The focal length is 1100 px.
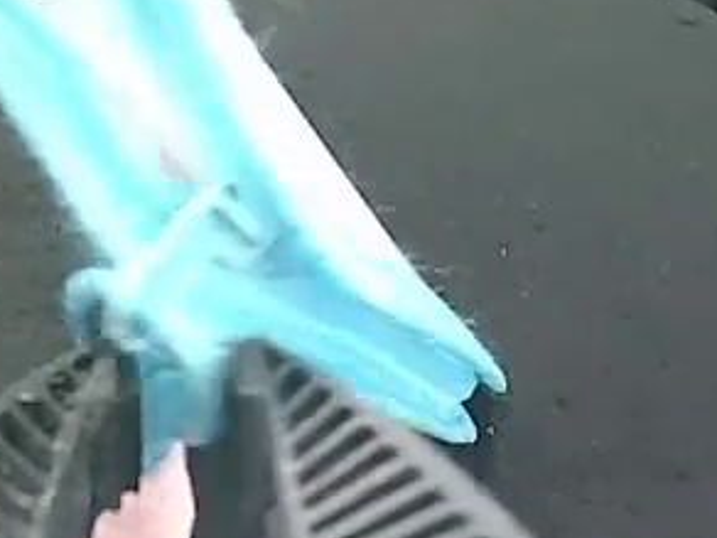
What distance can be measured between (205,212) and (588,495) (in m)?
0.171

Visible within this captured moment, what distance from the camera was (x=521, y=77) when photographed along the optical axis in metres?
0.387

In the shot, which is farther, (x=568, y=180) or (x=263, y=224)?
(x=568, y=180)

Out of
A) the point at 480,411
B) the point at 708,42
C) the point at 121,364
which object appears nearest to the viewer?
the point at 121,364

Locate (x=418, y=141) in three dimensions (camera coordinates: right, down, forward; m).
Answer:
(0.019, -0.041, 0.356)

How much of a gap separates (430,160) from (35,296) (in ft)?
0.434

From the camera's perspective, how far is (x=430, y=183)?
13.54 inches

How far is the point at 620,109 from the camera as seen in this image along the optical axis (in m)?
0.387

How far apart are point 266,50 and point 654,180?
13.4 cm

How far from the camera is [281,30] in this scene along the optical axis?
1.239ft

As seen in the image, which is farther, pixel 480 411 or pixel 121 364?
pixel 480 411

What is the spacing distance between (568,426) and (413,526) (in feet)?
0.654

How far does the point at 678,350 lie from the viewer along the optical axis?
12.65 inches

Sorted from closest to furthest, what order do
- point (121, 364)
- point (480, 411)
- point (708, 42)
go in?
point (121, 364)
point (480, 411)
point (708, 42)

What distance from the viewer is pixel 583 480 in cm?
28.7

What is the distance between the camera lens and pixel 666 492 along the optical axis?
0.290 m

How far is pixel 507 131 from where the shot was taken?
0.367 m

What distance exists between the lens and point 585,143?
371mm

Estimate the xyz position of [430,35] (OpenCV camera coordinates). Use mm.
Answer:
(26, -83, 392)

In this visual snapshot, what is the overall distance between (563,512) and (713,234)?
0.391 ft

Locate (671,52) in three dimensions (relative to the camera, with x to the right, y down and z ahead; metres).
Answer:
(0.114, -0.080, 0.414)

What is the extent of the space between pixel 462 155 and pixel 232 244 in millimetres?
218
